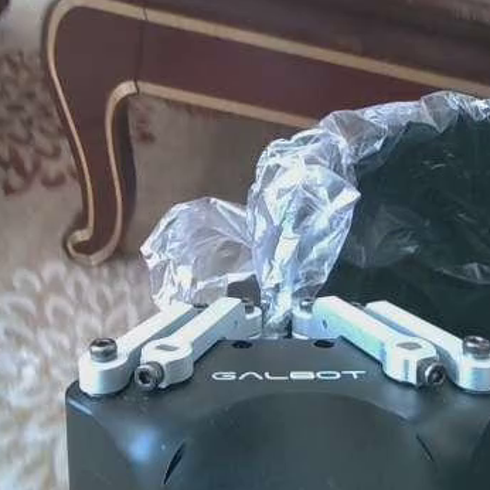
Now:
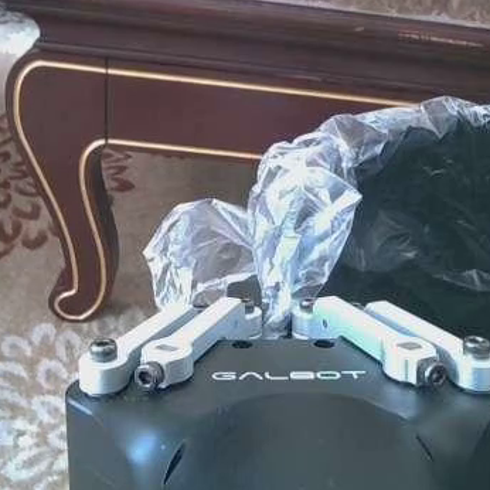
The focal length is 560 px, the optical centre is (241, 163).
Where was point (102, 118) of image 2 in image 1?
[135, 63]
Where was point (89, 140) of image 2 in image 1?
[119, 84]
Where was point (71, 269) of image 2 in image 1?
[87, 212]
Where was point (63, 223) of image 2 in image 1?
[84, 165]
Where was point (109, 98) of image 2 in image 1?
[144, 45]
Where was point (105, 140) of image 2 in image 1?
[135, 87]
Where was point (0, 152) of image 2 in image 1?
[26, 90]
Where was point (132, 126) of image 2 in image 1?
[165, 74]
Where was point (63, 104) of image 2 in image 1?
[98, 44]
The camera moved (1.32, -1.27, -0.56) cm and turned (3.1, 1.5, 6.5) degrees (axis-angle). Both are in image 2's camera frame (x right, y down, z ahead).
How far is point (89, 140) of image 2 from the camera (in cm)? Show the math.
In image 1: (119, 84)
Lens distortion: small
With the camera's turn undone = (119, 84) rotated by (-3.1, -1.5, -6.5) degrees = (98, 129)
Parallax in y = 129 − 140 = -11 px
Pixels from centre = 129 − 163 = -34 px
Depth = (focal length × move down − pixels from centre × move ahead) ÷ parallax = (560 × (-1.27) − (-34) × (-0.56)) ÷ (-11) = (-711.2 − 19.04) ÷ (-11) = -730.24 ÷ (-11) = 66.4 cm
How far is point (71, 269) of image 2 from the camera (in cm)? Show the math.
In image 1: (87, 212)
Lens distortion: small
With the camera's turn undone = (87, 212) rotated by (-3.1, -1.5, -6.5) degrees = (78, 261)
Parallax in y = 261 − 269 = -8 px, too small to triangulate
Depth by eye ≈ 77.6 cm
